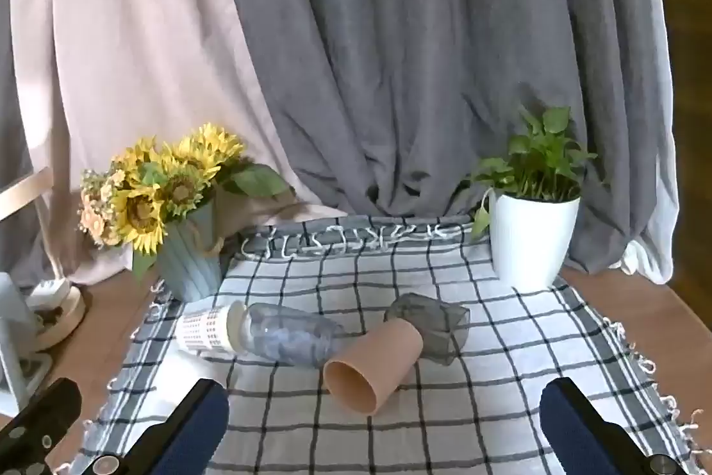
Prompt: The tan cup doesn't move. Which way, right or left, does the white potted plant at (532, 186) need to travel in the image to reach it?
Response: left

Prompt: If you start at the tan cup and move toward the white potted plant in the picture, do you go down or up?
Response: up

Prompt: Does the tan cup stay within the width that fits between gripper fingers opened to 0.1 m? Return a boolean.
Response: true

